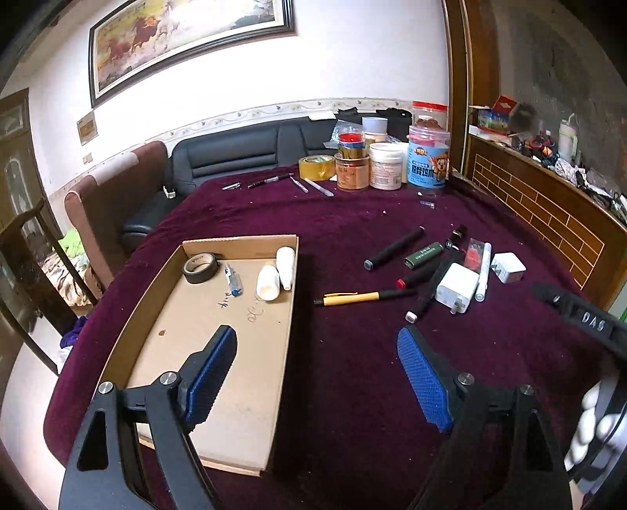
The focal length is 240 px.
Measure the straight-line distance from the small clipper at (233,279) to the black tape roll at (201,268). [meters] 0.08 meters
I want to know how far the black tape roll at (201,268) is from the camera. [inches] 14 inches
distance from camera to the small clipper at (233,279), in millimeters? 320 millimeters
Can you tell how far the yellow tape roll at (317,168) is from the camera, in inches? 24 inches
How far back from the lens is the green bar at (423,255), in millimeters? 331 millimeters
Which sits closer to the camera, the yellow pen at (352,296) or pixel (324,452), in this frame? Pixel (324,452)
